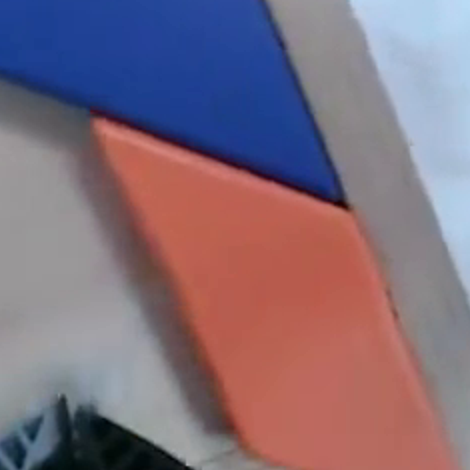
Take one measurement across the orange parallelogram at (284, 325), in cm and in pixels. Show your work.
Real span ≈ 2.6 cm
Opposite edges: (204, 364), (384, 278)
Span in the image = √((384 − 204)² + (364 − 278)²) = 199 px
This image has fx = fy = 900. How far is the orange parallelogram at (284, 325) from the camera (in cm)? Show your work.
Distance from the camera = focal length × real span ÷ span in the image = 900 × 2.6 ÷ 199 = 11.8 cm
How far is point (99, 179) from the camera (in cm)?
11.9
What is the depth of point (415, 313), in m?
0.121
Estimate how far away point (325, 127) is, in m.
0.115
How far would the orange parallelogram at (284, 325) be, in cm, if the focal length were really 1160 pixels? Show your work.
Distance from the camera = focal length × real span ÷ span in the image = 1160 × 2.6 ÷ 199 = 15.2 cm
